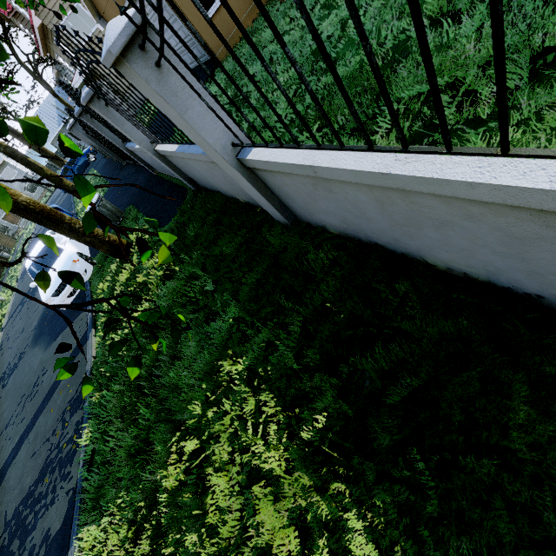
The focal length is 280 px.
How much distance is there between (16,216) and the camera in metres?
42.7

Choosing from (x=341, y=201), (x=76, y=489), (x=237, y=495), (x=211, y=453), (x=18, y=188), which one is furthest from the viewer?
(x=18, y=188)

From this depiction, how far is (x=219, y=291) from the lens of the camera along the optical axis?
422 centimetres

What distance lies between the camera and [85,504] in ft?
12.7

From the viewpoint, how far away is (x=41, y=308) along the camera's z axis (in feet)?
37.6

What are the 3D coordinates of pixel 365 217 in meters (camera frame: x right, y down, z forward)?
(0.76, -0.53, 2.42)

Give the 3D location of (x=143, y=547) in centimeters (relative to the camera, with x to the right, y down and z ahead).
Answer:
(-141, 283, 291)

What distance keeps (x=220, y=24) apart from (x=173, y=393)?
10919 millimetres

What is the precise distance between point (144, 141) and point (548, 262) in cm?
641

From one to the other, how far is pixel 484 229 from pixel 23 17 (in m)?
32.6

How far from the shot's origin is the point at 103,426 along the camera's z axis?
4.54 metres

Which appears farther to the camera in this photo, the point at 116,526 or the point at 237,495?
the point at 116,526

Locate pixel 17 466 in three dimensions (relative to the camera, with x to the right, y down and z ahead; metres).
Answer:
(-5.64, 4.10, 6.03)

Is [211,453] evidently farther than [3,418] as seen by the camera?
No

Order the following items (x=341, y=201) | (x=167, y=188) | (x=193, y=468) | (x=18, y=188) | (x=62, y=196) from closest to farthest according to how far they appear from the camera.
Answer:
(x=341, y=201), (x=193, y=468), (x=167, y=188), (x=62, y=196), (x=18, y=188)

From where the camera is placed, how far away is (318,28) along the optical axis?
5.74 meters

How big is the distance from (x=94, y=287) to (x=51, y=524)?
18.1ft

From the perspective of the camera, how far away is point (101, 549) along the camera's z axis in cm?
340

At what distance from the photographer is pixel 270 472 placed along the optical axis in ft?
8.14

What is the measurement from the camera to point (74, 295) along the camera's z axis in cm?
838

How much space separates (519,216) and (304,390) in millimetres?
2205

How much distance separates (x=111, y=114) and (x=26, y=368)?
8.62 m
